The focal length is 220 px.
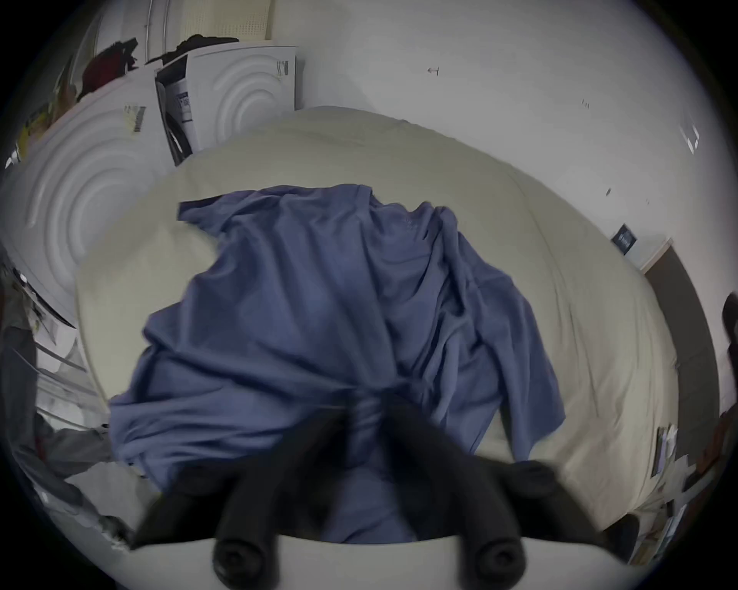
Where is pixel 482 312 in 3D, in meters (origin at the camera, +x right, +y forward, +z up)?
(0.107, 0.189, -0.016)

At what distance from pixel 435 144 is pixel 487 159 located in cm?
25.1

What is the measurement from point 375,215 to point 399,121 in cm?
73.5

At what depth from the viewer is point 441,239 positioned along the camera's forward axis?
0.23 metres

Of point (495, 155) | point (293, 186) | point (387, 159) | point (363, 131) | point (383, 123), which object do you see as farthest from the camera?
point (495, 155)

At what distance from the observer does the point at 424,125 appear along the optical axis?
752 millimetres

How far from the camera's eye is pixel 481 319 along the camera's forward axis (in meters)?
0.19

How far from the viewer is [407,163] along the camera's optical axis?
398 millimetres

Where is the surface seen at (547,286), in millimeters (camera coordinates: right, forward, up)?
(291, 279, 15)

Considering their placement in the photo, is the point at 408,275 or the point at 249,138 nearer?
the point at 408,275

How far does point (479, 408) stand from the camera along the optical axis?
0.15m

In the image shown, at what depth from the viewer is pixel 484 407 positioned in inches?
6.15

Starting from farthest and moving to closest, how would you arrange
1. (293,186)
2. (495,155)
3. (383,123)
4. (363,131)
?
(495,155) > (383,123) > (363,131) > (293,186)

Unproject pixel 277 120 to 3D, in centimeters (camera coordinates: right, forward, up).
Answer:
(-27.5, 47.6, 52.4)

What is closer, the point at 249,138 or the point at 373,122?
the point at 249,138

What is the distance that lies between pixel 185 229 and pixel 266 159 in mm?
211

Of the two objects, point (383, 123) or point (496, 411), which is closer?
point (496, 411)

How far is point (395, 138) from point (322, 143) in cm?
22.6

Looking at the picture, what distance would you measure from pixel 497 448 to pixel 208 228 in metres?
0.37

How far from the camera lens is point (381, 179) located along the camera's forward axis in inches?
13.22

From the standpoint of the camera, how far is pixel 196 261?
0.18 meters

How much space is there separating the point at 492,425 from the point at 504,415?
1.6cm

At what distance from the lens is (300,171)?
30.9 cm
